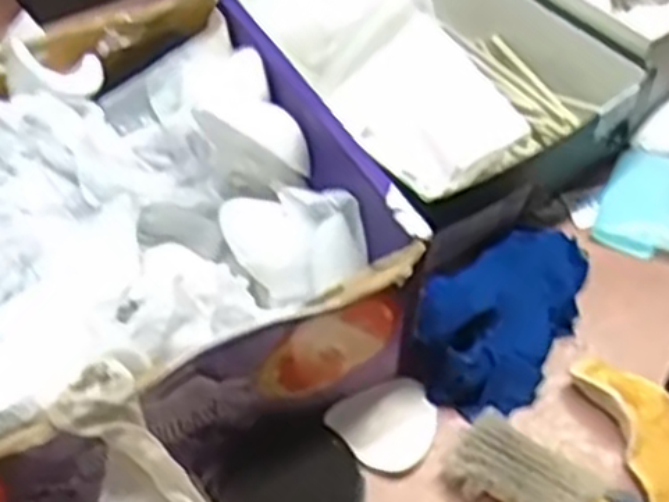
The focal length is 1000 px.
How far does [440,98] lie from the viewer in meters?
0.851

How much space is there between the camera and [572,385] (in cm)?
71.5

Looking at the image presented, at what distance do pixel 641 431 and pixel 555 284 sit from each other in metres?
0.129

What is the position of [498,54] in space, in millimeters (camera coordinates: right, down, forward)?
(148, -177, 922)

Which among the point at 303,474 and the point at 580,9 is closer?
the point at 303,474

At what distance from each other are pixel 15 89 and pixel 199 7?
154mm

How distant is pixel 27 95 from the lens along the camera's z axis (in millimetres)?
716

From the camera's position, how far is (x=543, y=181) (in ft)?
2.717

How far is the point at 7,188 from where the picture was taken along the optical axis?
0.681 m

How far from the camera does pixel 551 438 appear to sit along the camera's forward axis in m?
0.692

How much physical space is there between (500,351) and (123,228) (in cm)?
27.6

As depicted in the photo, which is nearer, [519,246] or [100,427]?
[100,427]

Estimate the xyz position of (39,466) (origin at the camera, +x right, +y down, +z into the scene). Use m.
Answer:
(-0.171, 0.125, 0.574)

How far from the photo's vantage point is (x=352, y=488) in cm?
63.0

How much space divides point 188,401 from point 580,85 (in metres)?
0.472

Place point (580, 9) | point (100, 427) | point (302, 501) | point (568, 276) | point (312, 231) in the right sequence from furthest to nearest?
point (580, 9) > point (568, 276) > point (312, 231) > point (302, 501) > point (100, 427)

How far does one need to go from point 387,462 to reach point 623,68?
38.2 cm

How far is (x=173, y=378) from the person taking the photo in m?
0.566

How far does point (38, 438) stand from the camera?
0.531m

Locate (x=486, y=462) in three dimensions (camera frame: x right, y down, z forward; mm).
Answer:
(99, 137, 648)

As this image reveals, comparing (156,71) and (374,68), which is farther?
(374,68)

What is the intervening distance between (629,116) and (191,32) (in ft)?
1.174

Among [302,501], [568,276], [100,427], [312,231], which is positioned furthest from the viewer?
[568,276]
